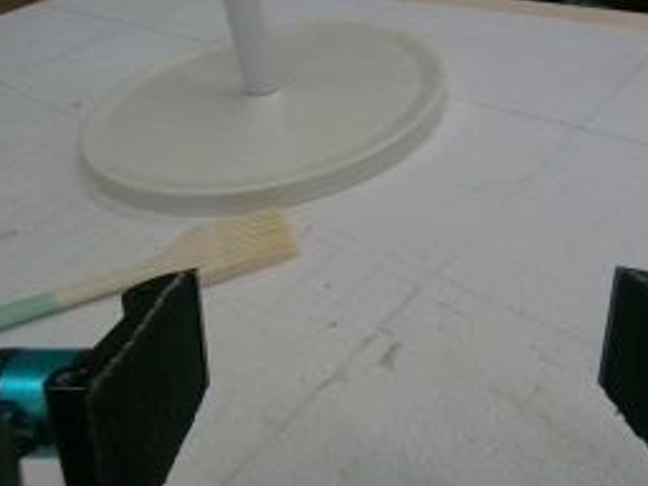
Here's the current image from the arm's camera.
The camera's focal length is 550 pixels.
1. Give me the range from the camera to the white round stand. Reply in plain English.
Close to 28.8 centimeters.
